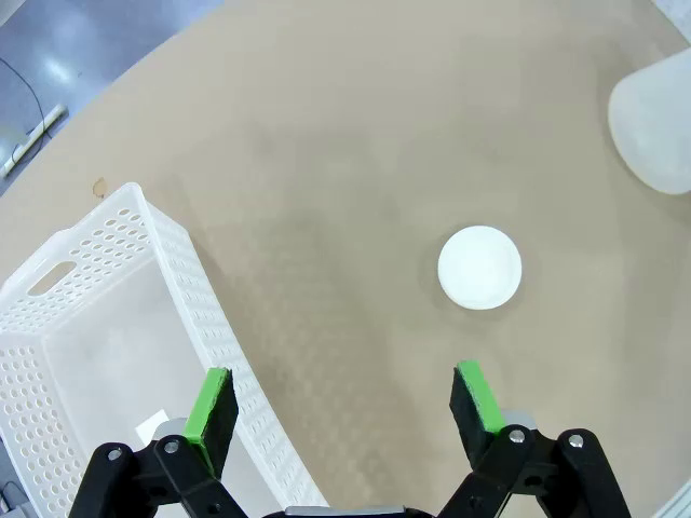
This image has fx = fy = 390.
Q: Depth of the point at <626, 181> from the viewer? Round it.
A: 24 cm.
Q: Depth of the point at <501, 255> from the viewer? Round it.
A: 24 cm.
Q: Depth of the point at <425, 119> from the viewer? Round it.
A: 26 cm.
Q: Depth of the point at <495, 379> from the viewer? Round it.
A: 24 cm.
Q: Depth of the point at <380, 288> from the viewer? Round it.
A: 25 cm.
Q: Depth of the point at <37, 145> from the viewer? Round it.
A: 133 cm.
